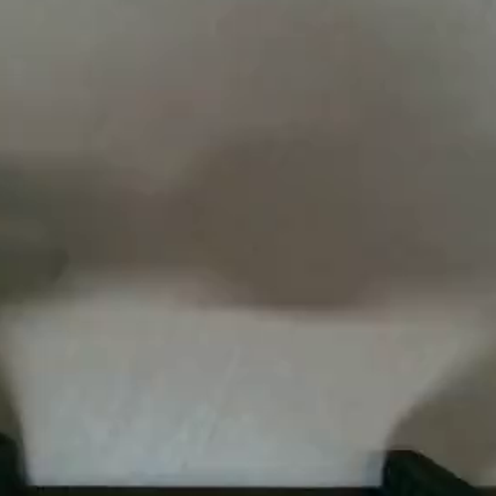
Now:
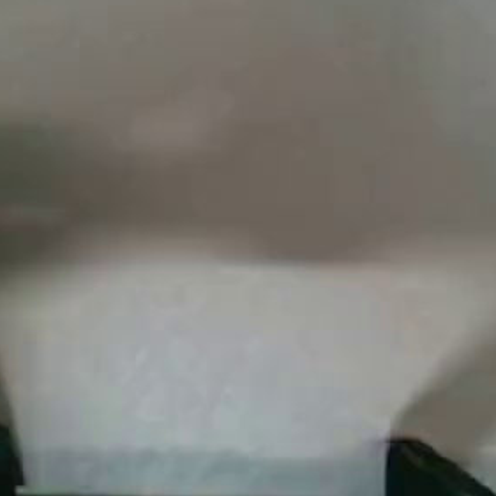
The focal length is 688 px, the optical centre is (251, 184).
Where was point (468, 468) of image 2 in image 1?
on the gripper
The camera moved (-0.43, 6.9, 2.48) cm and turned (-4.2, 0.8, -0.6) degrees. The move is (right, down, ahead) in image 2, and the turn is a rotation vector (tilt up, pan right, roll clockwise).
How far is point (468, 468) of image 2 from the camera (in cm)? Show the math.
Same point in image 1: it moves with the camera, so can't triangulate
Depth by eye ≈ 10.9 cm
